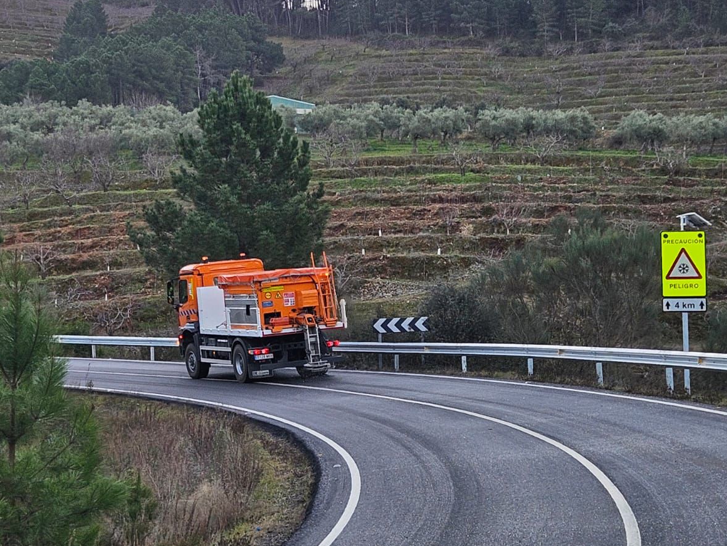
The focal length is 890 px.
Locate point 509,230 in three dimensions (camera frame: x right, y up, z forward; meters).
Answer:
(7.26, 2.11, 44.58)

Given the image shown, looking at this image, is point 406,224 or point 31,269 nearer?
point 31,269

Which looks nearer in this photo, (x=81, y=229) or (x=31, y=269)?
(x=31, y=269)

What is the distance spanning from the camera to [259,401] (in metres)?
20.2

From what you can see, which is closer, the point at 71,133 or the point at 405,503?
the point at 405,503

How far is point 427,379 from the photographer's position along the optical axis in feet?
73.6

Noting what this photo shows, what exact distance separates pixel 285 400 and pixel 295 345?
3858mm

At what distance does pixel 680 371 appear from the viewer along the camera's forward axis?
20386 millimetres

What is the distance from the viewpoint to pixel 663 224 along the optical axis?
143ft

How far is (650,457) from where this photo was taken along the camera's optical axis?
421 inches

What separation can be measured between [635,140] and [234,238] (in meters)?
41.6

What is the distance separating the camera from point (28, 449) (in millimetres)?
8253

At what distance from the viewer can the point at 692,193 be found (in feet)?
160

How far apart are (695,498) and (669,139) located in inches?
2352

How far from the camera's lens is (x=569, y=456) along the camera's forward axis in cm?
1111

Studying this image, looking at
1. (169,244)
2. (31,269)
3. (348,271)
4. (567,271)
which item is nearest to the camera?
(31,269)

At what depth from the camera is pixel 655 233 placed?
81.7ft

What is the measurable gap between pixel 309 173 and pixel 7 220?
1055 inches

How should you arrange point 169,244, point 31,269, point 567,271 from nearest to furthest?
point 31,269
point 567,271
point 169,244

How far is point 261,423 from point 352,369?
10631mm

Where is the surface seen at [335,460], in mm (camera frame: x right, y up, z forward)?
(-395, -2655, 12637)

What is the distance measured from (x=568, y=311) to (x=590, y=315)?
0.67 meters

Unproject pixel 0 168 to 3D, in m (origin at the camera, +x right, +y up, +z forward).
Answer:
(-26.98, 7.76, 65.57)
